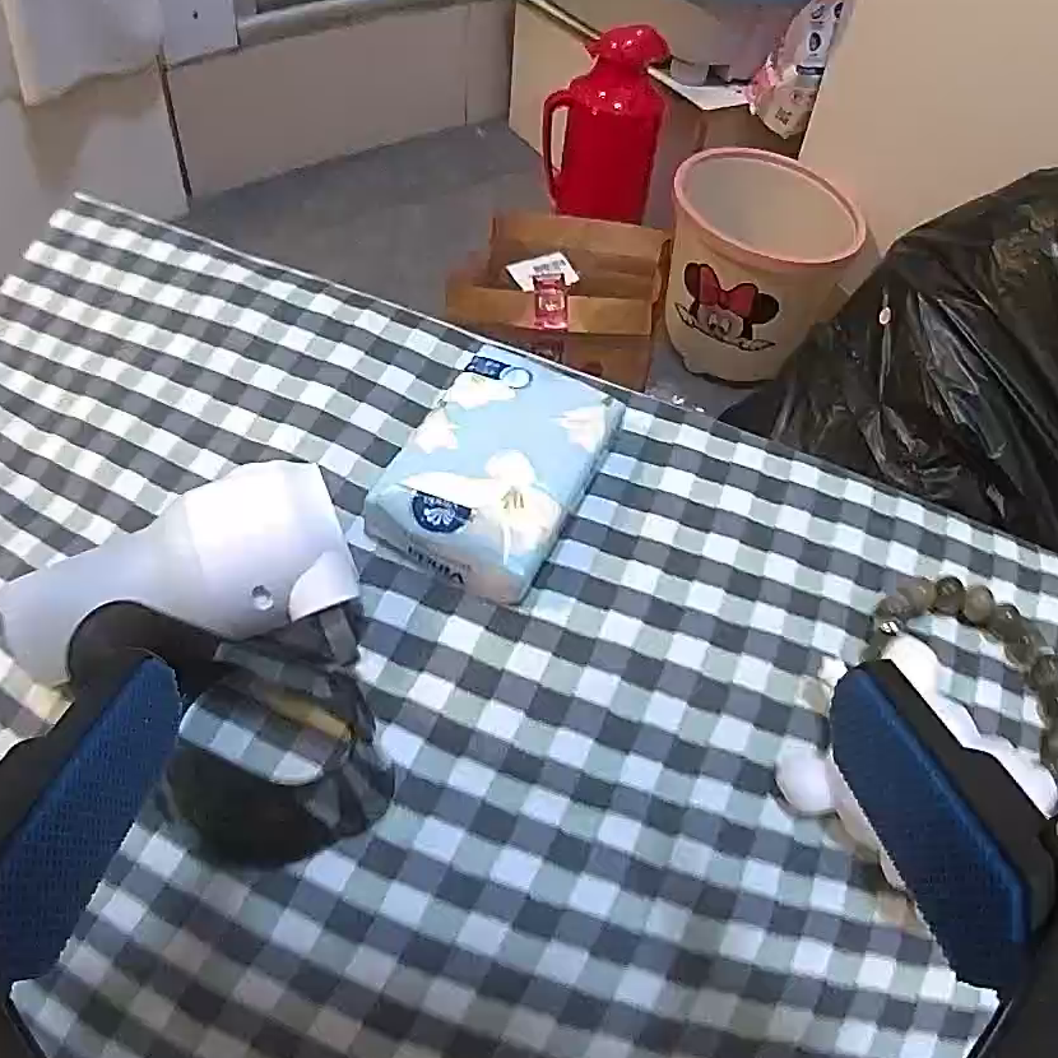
<question>Imagine someone sliding the cardboard box at x=618, y=297 over to the black rubbish bag at x=1007, y=366. Right or left, in the image?</question>
<answer>Right.</answer>
<question>Toward the black rubbish bag at x=1007, y=366: must the tissue pack shift left or right in the frame?</question>
<answer>Right.</answer>
<question>To get to the tissue pack, which way along the depth axis does the black rubbish bag at x=1007, y=366 move, closer to the camera or farther from it?</question>
<answer>Closer.</answer>
<question>Please state whether the tissue pack is down or up from the red flask in the image frame.</question>
<answer>Down.</answer>
<question>To get the black rubbish bag at x=1007, y=366 over to the red flask, would it have to go right or left in the image?</question>
<answer>Left.</answer>
<question>From the camera's point of view, does the tissue pack need to move closer or farther to get to the cardboard box at x=618, y=297?</question>
<answer>Farther.</answer>
